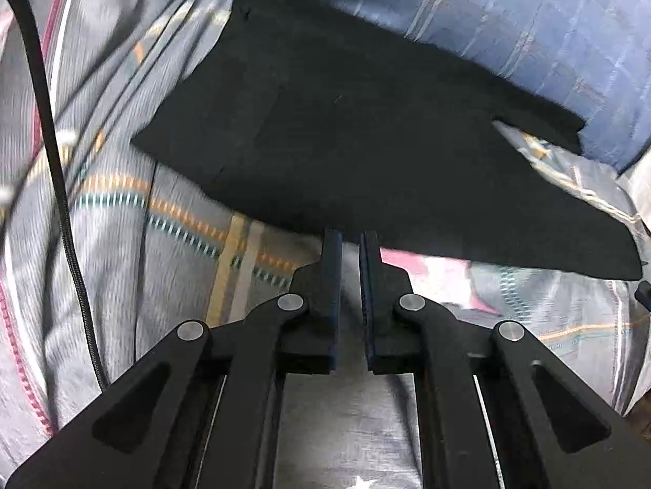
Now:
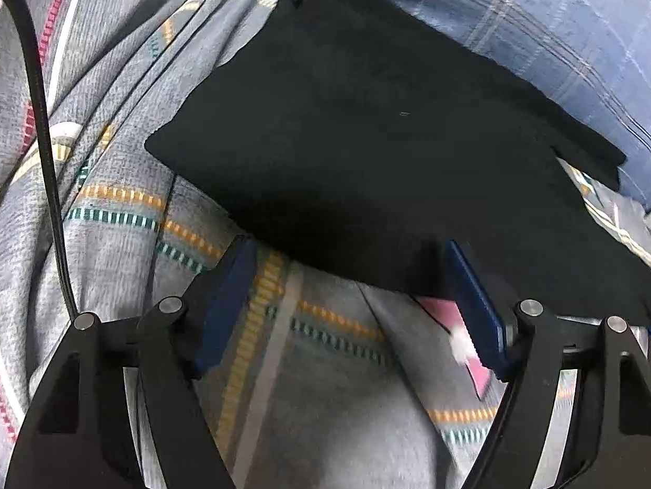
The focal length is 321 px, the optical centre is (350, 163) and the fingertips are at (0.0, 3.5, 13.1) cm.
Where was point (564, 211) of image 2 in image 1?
[518, 177]
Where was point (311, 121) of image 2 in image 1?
[268, 114]
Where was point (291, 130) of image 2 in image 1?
[251, 123]
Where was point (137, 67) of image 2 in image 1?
[117, 86]
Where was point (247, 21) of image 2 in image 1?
[203, 39]
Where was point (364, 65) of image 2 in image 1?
[310, 63]
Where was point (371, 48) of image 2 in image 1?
[315, 49]
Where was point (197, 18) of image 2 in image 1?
[162, 39]
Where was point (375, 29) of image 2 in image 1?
[318, 31]
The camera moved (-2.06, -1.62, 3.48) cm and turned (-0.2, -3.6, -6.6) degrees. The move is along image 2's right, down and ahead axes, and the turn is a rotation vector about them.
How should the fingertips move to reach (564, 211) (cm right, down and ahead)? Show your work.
In image 1: (518, 177)
Lens distortion: too large to triangulate
Depth ≈ 21.6 cm
Right of the camera ≈ 17.4 cm
Down from the camera ≈ 3.9 cm
From the fingertips = (right, down, depth) - fingertips = (17.4, 3.9, 21.6) - (0.0, 3.5, 13.1) = (17.4, 0.4, 8.5) cm
Is that point where the fingertips would close? no
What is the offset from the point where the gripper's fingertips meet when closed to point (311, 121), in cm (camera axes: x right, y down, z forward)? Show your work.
In image 1: (268, 114)
Lens distortion: too large to triangulate
Depth ≈ 16.0 cm
Right of the camera = (x - centre x) × depth / focal length = (311 - 350) × 16.0 / 321 = -1.9 cm
Down from the camera = (y - centre y) × depth / focal length = (121 - 163) × 16.0 / 321 = -2.1 cm
From the fingertips = (right, down, depth) - fingertips = (-1.9, -2.1, 16.0) - (0.0, 3.5, 13.1) = (-1.9, -5.6, 2.9) cm
Is that point where the fingertips would close? no
